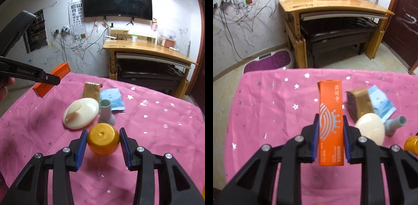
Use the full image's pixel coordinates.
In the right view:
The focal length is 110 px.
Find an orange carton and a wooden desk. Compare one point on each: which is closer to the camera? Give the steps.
Orange carton: at (330, 112), depth ~ 10.8 cm
Wooden desk: at (336, 6), depth ~ 61.5 cm
Depths: 10.8 < 61.5
Closer: orange carton
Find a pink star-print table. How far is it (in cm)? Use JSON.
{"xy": [266, 105], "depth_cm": 18.9}
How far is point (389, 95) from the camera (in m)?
0.23
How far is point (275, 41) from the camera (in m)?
1.25
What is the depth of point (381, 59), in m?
1.50
